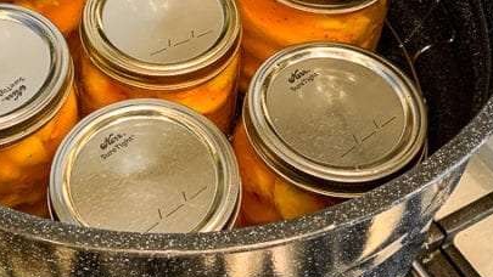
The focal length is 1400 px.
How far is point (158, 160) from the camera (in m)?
0.699
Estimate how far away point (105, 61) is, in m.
0.735
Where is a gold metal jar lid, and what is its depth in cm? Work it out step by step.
Pixel: (146, 170)
Edges: (54, 168), (239, 175)
Size in pixels = √((239 - 54)² + (175 - 168)²) = 185 px
Physical size ≈ 9.2 cm
Distance from the camera = focal length · physical size / size in pixels = 1400 · 9.2 / 185 = 69.6 cm
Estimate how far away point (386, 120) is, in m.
0.715
